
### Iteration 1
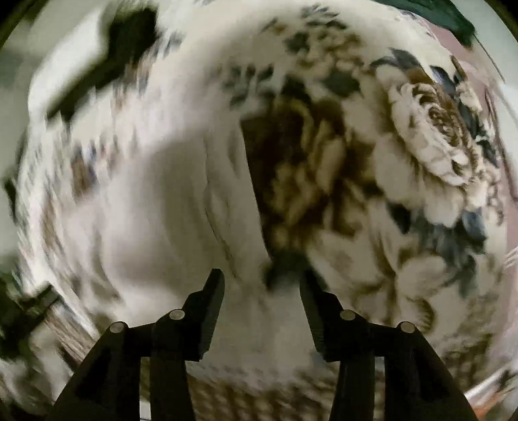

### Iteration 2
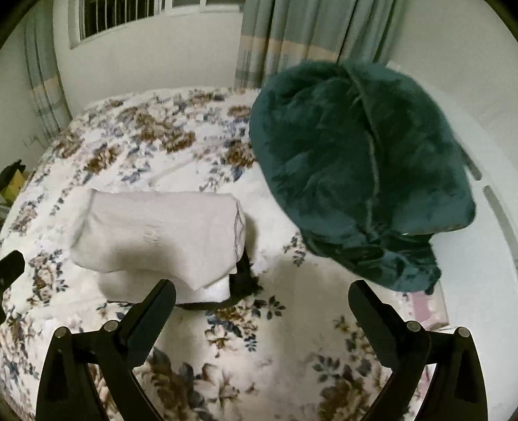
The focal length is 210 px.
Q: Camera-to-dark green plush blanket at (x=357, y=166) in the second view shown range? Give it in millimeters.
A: Approximately 492 millimeters
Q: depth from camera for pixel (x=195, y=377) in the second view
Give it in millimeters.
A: Approximately 301 millimeters
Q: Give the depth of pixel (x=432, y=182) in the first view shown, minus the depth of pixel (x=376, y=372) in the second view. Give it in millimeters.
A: -164 millimeters
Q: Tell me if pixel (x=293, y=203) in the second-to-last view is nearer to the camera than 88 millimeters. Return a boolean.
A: False
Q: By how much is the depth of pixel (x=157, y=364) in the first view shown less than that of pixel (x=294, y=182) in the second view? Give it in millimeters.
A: 469 millimeters
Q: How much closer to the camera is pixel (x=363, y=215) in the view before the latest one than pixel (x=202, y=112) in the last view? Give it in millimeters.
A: 623 millimeters
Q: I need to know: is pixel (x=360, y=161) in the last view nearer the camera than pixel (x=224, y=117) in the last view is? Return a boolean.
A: True
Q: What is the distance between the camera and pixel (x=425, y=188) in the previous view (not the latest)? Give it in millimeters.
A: Approximately 164 millimeters
